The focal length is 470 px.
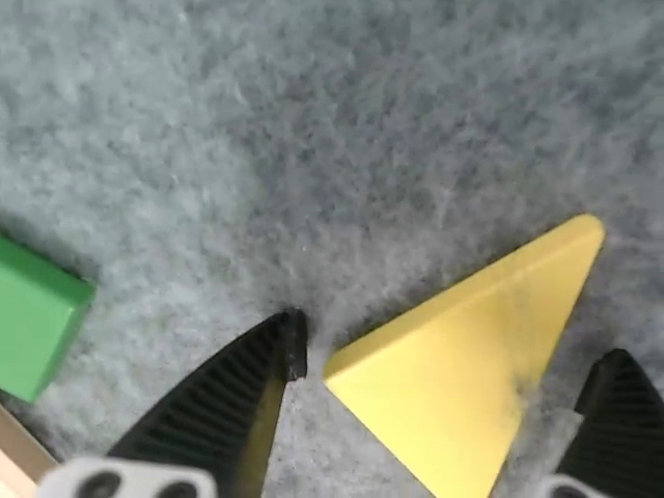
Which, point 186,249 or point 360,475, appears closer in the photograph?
point 186,249

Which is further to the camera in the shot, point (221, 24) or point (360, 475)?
point (360, 475)

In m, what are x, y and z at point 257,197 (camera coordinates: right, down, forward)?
(-0.016, -0.010, 0.106)

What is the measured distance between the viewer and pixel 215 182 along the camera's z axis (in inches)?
4.14

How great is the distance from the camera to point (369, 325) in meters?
0.119

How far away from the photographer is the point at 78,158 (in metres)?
0.106

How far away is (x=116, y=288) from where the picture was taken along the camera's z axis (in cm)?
12.0

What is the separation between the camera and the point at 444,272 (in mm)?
110

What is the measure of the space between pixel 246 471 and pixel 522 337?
0.227ft

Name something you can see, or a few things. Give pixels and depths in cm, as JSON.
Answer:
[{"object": "yellow triangle", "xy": [488, 332], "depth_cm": 11.2}]

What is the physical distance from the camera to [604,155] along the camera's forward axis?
95 millimetres

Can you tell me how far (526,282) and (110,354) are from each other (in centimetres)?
10.8

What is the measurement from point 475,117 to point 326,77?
0.031 m

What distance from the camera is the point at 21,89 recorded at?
0.100 metres

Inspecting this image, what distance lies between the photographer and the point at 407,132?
0.096m

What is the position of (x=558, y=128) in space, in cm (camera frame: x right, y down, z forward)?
(4.6, -2.3, 9.4)

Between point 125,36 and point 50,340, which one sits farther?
point 50,340
